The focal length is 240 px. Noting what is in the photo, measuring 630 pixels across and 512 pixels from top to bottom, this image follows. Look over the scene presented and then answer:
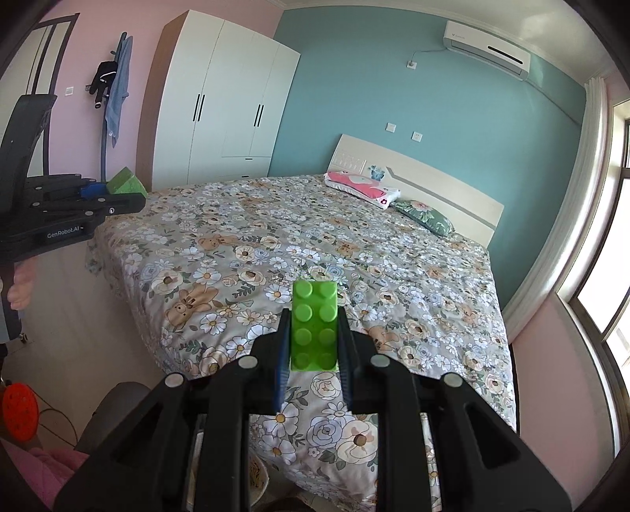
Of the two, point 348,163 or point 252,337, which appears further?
point 348,163

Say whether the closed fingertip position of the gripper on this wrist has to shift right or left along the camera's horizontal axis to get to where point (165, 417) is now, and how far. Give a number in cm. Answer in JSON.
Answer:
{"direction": "left", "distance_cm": 4.1}

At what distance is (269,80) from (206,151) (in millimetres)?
1094

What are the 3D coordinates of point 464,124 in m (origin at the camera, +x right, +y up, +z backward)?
(1.402, 1.233, -1.642)

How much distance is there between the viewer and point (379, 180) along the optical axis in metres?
2.201

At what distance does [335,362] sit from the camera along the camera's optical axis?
0.330ft

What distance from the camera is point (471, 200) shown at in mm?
1797

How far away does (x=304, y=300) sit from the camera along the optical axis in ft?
0.353

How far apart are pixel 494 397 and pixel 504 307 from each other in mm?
1979

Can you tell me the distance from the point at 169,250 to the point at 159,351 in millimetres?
321

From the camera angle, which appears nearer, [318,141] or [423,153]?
[423,153]

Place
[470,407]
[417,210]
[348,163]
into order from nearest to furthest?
[470,407], [417,210], [348,163]

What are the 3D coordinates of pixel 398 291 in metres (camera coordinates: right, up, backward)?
(0.326, -0.126, -0.869)

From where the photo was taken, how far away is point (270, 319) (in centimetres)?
58.0

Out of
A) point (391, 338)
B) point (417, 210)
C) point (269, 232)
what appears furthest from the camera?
point (417, 210)

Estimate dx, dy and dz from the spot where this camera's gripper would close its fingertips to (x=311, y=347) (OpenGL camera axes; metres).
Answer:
(-0.001, -0.003, 0.028)

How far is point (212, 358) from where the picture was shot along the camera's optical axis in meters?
0.454

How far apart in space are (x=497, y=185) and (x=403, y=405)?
7.882 ft

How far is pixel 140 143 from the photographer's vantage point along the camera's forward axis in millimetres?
1778

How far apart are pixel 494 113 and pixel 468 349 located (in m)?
2.143

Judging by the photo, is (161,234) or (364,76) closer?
(161,234)

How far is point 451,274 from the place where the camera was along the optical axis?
1.152 meters

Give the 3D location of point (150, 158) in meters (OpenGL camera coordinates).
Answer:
(-1.459, 0.897, -1.689)

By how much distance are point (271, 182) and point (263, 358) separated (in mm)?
1722

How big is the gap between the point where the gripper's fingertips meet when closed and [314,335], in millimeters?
27

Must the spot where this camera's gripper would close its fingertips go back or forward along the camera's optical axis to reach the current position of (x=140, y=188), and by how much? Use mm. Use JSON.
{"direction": "forward", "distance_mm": 41}

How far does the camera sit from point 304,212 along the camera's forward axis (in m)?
1.318
